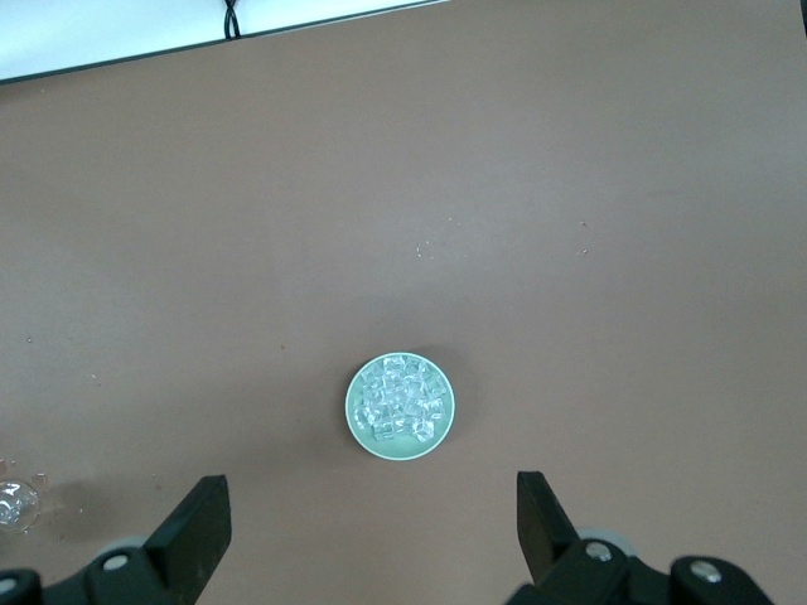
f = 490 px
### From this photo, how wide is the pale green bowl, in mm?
134mm

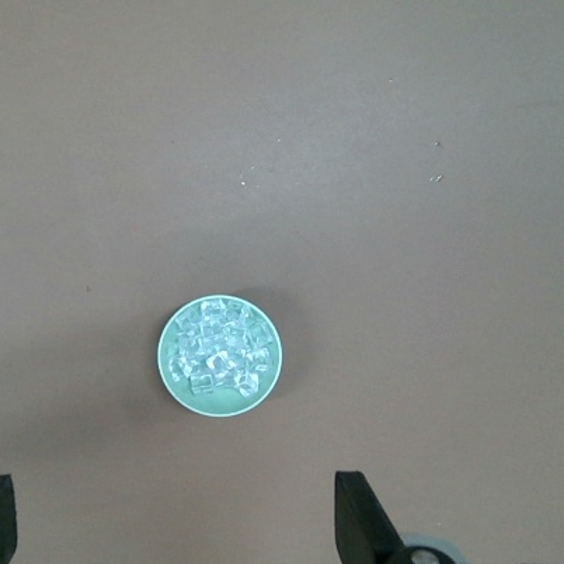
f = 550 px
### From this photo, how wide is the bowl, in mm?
136mm

